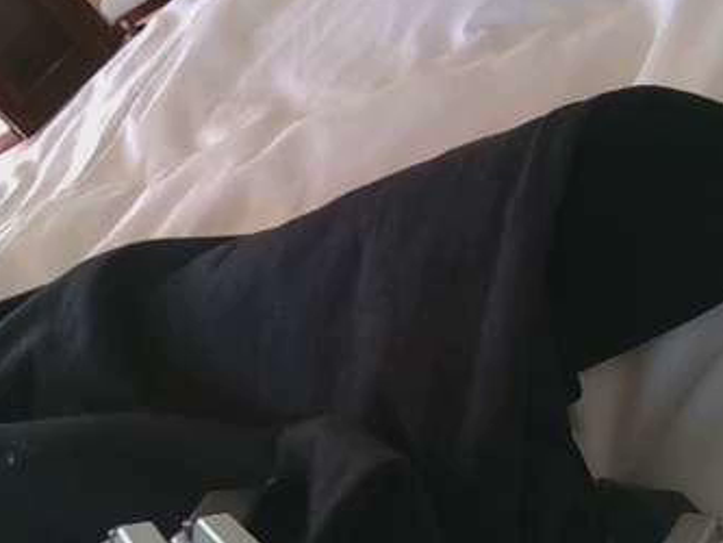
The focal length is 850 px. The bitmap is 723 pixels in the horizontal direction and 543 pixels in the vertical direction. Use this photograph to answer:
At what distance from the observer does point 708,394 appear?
171mm

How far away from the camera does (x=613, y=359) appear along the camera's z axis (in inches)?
7.74

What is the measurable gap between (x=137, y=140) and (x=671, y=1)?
0.37m

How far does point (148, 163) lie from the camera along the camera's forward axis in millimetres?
531

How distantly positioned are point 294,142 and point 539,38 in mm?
119

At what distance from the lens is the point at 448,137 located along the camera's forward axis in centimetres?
32.0

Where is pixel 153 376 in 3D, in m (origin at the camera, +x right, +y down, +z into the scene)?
(-0.065, 0.033, 0.269)

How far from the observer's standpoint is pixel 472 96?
33.7 centimetres

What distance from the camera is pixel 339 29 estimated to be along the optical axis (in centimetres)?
49.0

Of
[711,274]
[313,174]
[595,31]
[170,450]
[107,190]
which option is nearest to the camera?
[711,274]

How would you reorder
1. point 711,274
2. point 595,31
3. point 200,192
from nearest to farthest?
point 711,274, point 595,31, point 200,192

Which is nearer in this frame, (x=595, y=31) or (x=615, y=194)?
(x=615, y=194)

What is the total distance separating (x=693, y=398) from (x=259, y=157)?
0.899 ft

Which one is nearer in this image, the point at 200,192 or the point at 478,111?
the point at 478,111

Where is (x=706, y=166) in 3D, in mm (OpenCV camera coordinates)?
(74, -23, 180)

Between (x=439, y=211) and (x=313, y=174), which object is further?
(x=313, y=174)

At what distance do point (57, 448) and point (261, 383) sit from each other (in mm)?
60

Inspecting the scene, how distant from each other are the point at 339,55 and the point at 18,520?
306mm

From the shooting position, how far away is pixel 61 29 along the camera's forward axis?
5.07 metres

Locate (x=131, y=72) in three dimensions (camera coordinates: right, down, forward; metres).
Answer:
(-0.206, -0.178, 0.780)

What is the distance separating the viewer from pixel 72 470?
23.4 centimetres

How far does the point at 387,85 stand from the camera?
1.288 feet
